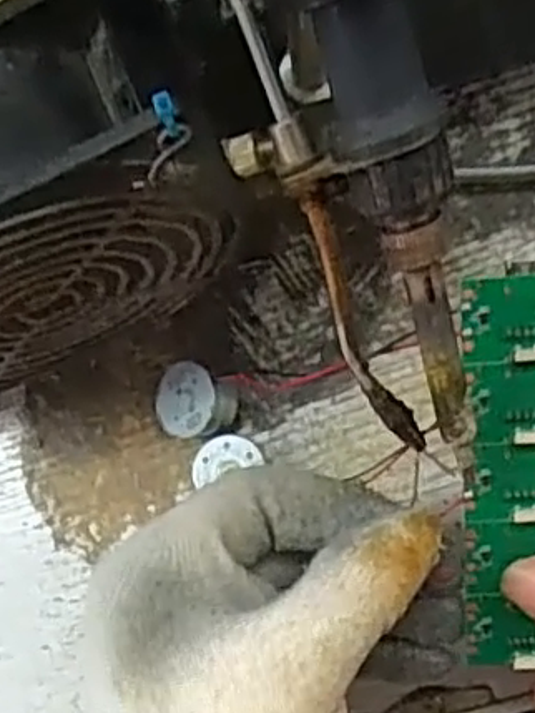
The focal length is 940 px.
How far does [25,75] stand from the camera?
0.725 feet

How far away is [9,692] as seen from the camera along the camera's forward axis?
305mm

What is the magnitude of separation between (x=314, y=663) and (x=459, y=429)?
63mm

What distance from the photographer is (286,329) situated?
12.59 inches

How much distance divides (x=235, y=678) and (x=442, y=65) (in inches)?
8.24

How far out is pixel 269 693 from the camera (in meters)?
0.20

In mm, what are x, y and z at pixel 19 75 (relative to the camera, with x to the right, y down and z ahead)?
(-55, -59, 221)

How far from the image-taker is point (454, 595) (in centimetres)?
24.3

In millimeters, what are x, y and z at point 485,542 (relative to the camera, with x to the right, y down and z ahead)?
(56, 48, 241)

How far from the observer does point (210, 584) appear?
0.754 ft

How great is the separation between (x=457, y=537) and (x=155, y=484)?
0.372ft

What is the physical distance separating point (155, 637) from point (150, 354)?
0.411 feet

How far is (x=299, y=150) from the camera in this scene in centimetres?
20.5

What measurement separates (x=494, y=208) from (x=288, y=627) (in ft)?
0.54

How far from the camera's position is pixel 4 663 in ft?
1.01

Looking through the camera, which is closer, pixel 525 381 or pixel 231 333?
pixel 525 381

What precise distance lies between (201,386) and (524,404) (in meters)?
0.10

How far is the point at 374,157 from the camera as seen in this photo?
0.628 feet

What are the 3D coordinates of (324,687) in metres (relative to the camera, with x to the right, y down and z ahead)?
(0.013, 0.075, 0.206)
